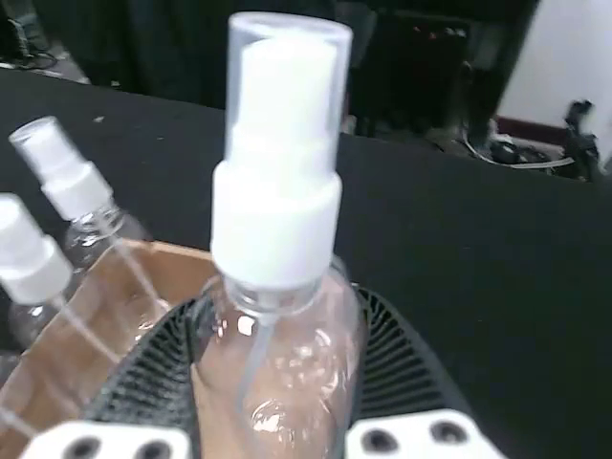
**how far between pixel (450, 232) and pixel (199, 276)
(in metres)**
roughly 0.189 m

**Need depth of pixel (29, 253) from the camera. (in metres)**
roughly 0.162 m

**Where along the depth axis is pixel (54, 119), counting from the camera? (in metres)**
roughly 0.407 m

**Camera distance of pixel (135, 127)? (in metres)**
roughly 0.400 m

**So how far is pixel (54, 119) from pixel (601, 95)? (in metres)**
roughly 1.276 m

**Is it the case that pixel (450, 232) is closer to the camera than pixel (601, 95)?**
yep

